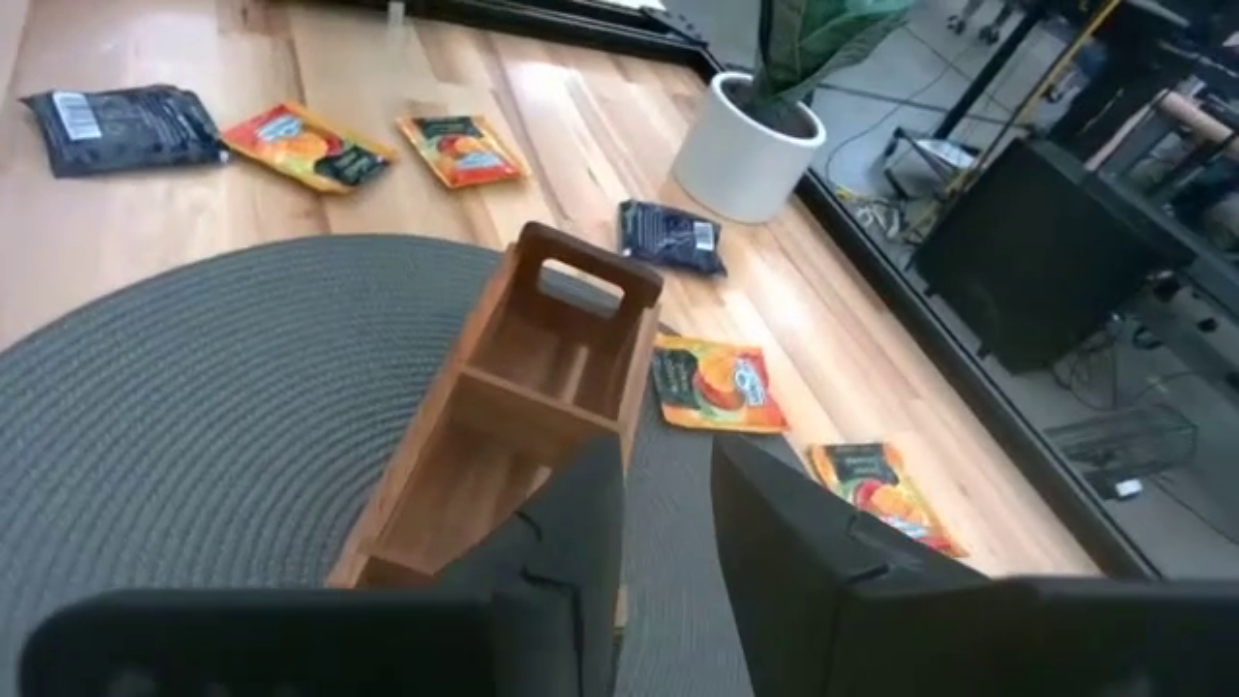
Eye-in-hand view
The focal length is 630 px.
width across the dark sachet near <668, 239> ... 68 millimetres
